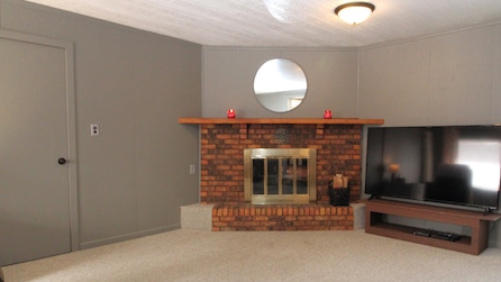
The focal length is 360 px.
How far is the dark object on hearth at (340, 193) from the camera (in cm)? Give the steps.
Edge pixels: (332, 181), (332, 205)
Physical size ≈ 32.1 cm
Size in pixels = 205 - 181 = 24 px
Distance from the camera = focal length * physical size / size in pixels = 360 * 32.1 / 24 = 481.5 cm
